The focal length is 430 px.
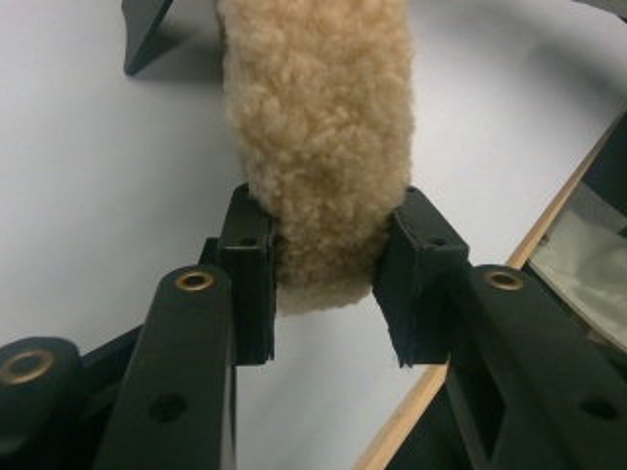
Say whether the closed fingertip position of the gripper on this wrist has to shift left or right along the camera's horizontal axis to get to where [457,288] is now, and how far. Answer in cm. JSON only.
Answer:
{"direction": "right", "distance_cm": 2.7}

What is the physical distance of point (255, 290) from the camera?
8.3 cm

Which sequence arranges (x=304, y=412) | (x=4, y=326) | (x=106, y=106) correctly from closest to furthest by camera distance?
(x=4, y=326), (x=304, y=412), (x=106, y=106)

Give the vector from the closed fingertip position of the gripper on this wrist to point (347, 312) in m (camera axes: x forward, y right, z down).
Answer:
(0.063, 0.013, 0.036)

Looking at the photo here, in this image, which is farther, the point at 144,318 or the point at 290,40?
the point at 144,318

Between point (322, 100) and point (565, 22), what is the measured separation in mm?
440

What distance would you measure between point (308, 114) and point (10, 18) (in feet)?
0.570

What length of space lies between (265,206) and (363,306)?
9.3cm

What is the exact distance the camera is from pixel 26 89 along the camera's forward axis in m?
0.165

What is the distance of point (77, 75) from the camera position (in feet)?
0.581

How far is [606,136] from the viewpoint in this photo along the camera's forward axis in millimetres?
342

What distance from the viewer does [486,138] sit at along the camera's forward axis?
0.868 ft

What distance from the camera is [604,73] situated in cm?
38.5

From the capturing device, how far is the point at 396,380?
0.543 ft

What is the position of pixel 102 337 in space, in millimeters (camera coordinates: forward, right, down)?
(132, -67, 33)

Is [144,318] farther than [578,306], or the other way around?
[578,306]

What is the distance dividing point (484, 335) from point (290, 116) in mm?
55

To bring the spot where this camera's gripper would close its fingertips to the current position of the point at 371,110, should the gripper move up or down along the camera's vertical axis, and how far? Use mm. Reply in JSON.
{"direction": "up", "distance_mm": 21}

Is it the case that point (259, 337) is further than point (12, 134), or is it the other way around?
point (12, 134)

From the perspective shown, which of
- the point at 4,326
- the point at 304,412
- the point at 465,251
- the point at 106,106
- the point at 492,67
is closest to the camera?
the point at 465,251

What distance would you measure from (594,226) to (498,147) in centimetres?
15.4

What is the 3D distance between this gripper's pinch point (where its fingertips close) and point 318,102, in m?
0.031

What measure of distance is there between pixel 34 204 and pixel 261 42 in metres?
0.110

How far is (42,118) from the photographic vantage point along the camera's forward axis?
0.529ft

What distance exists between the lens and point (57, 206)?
0.147 metres

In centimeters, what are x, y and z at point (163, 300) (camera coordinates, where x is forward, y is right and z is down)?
(7.1, -2.6, 1.1)

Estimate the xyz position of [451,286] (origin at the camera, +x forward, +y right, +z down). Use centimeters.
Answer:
(8.3, 2.6, 1.0)
